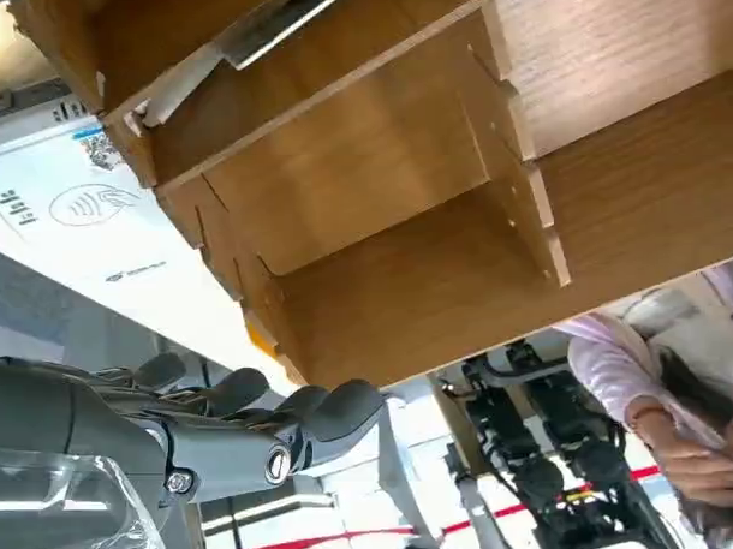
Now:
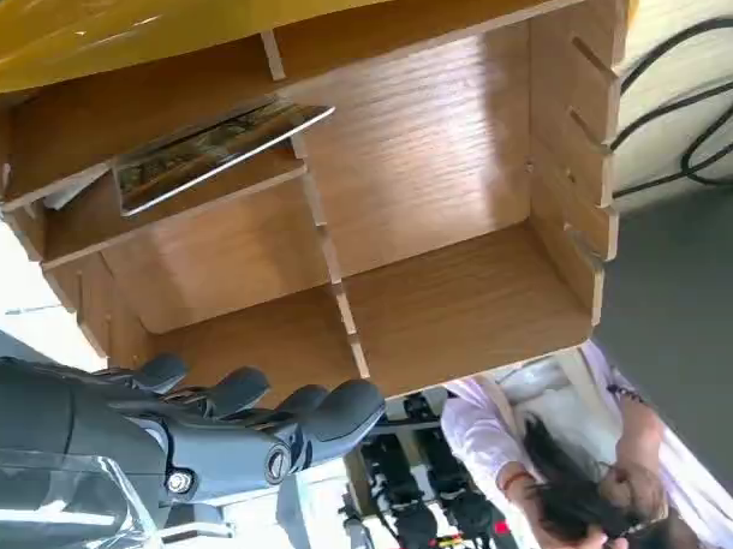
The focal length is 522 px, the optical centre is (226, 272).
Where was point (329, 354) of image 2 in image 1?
[501, 267]
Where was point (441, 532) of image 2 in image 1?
[568, 485]
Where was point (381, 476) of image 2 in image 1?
[492, 431]
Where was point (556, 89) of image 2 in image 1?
out of view
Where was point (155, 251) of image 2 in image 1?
[275, 172]
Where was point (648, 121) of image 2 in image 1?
out of view
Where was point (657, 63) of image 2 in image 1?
out of view
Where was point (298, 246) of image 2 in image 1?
[447, 141]
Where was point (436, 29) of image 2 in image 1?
out of view
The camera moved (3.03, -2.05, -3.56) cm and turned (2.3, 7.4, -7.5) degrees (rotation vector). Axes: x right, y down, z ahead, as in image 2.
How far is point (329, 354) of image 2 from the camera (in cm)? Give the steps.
In image 1: (501, 267)
Lens distortion: small
Without the rotation = (501, 267) rotated by (-2.3, -7.4, 7.5) degrees = (418, 317)
Shift in x = 418 − 329 = 89 px
Pixels from centre = 418 − 226 = 192 px
Depth = (focal length × move right − pixels from centre × move ahead) / shift = (522 × 3.03 − 192 × (-3.56)) / 89 = (1581.66 − (-683.52)) / 89 = 2265.18 / 89 = 25.5 cm
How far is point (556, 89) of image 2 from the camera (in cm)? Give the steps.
In image 1: out of view, so can't triangulate
Depth by eye ≈ 19.1 cm
